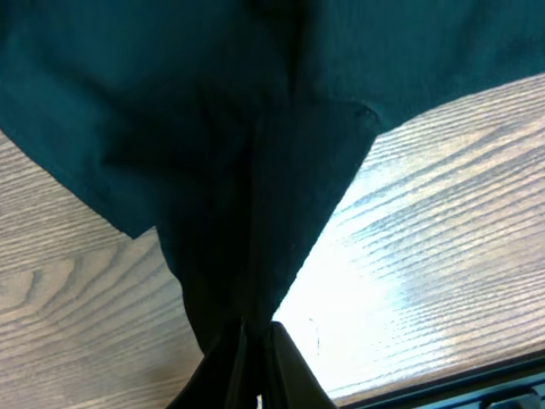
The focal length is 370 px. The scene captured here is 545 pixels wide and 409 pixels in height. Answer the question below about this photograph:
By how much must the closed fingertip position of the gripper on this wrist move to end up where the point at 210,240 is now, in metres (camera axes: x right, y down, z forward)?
(-0.036, -0.011, 0.146)

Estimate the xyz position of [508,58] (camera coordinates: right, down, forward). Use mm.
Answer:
(138, -85, 220)

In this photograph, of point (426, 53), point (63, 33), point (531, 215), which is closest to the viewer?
point (63, 33)

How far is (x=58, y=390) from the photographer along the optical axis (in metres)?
0.282

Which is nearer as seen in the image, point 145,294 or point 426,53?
point 426,53

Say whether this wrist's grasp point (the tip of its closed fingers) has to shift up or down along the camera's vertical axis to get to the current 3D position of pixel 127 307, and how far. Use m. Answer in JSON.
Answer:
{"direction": "down", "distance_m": 0.040}

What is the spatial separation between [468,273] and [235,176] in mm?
189

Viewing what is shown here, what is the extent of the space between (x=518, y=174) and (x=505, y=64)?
0.075 metres

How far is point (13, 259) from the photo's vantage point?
0.776 feet

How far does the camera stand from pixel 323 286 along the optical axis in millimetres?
270

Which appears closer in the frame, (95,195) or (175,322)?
(95,195)

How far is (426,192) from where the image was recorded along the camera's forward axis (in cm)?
25.1

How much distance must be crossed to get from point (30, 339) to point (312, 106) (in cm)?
25.9

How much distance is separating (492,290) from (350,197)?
0.471 feet

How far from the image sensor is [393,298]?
11.07 inches

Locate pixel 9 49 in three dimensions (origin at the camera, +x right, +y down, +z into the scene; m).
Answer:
(-0.139, -0.082, 0.187)

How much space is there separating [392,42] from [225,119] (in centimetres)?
10.3

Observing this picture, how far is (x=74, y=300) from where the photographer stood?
253 millimetres

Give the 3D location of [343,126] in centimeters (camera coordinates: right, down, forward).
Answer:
(4.3, -4.7, 22.6)

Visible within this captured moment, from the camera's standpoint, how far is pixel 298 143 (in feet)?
0.743

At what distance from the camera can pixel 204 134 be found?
219mm

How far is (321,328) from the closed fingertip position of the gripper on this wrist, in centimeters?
20.4

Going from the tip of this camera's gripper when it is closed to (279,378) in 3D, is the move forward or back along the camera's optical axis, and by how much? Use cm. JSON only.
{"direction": "back", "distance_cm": 3.3}

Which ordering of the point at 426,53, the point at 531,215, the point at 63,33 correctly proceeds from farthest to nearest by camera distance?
the point at 531,215, the point at 426,53, the point at 63,33

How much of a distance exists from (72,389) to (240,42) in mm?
286

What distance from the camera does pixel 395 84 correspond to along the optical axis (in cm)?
21.9

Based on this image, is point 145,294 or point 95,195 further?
point 145,294
